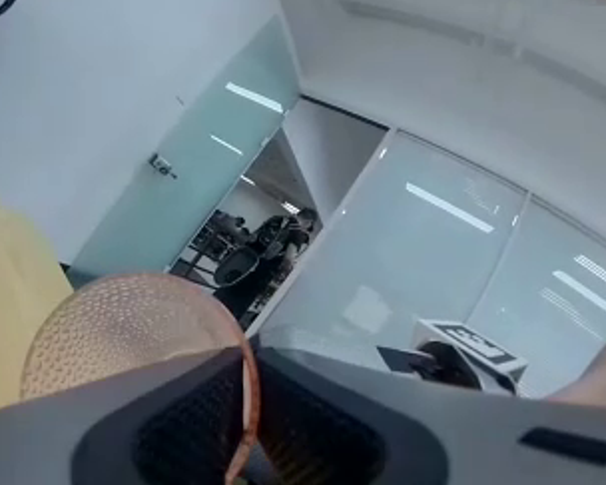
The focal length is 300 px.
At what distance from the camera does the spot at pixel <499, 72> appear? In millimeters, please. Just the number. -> 2186
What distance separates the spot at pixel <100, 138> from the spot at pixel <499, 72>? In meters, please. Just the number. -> 3.041
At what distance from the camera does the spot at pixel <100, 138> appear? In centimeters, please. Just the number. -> 128.9
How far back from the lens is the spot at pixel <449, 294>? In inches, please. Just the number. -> 75.5
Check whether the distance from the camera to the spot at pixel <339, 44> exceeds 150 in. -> No
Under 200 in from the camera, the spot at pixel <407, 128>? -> Yes
